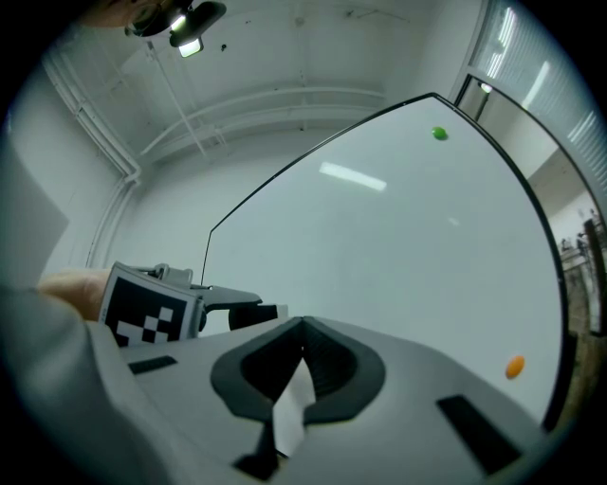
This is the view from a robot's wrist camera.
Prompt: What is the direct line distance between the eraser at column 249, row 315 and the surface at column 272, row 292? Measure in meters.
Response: 0.163

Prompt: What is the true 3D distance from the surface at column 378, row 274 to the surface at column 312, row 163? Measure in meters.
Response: 0.346

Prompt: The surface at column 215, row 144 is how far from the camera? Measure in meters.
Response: 1.765

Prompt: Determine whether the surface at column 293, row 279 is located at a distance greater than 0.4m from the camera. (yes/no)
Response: No

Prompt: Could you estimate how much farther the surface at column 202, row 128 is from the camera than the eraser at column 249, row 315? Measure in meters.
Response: 1.109

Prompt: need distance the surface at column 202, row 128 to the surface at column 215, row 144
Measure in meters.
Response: 0.507

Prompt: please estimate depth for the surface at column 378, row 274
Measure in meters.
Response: 0.203

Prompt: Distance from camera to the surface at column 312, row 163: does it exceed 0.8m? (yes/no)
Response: No

